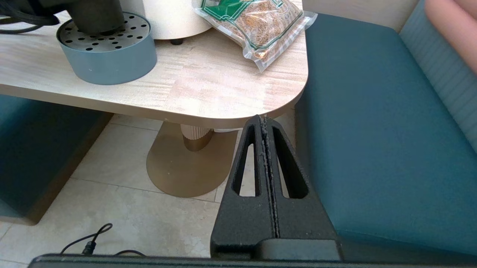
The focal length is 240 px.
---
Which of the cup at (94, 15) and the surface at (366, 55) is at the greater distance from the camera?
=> The surface at (366, 55).
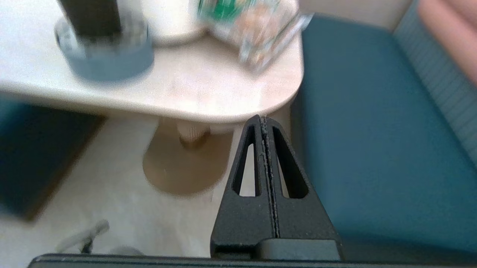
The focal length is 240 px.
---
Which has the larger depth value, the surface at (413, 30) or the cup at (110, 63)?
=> The surface at (413, 30).
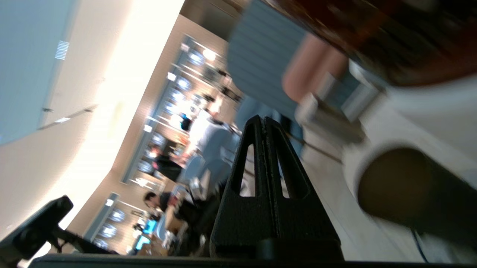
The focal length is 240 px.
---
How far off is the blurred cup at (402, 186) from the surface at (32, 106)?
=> About 171.1 inches.
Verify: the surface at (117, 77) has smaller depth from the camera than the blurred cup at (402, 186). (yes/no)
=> No.
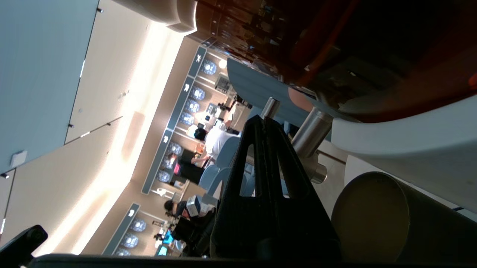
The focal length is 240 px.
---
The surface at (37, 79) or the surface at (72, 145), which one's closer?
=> The surface at (37, 79).
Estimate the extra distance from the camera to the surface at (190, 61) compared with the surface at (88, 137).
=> About 33.6 inches.
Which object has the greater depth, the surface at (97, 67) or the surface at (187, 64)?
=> The surface at (187, 64).
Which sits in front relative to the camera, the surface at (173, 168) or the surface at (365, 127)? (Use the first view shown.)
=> The surface at (365, 127).
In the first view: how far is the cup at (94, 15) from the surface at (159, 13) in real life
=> About 3.6 inches.
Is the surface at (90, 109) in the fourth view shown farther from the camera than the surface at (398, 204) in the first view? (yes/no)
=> Yes.
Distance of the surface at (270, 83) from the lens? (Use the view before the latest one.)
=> About 45.5 inches.
